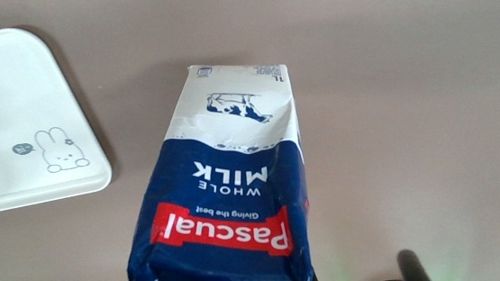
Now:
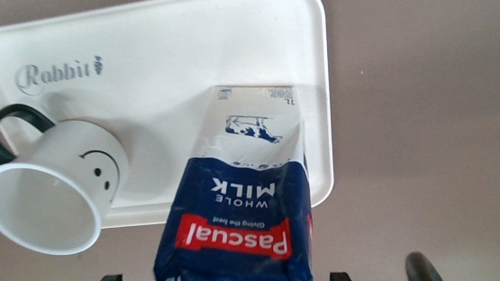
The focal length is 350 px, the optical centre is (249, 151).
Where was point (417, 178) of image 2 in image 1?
hidden
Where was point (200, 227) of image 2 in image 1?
moved
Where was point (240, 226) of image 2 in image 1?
moved
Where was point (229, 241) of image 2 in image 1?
moved
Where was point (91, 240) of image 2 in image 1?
out of view
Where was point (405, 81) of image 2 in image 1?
[134, 90]
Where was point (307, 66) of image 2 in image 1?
[58, 86]
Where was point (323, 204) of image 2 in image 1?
[118, 186]
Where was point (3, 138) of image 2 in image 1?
out of view
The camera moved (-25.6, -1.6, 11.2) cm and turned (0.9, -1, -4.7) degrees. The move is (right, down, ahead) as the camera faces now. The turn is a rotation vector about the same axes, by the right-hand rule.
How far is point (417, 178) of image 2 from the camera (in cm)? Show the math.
Same point in image 1: hidden, so can't triangulate
Depth by eye ≈ 35.0 cm
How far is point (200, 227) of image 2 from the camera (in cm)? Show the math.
Same point in image 1: it moved, so can't triangulate
Depth by eye ≈ 16.7 cm
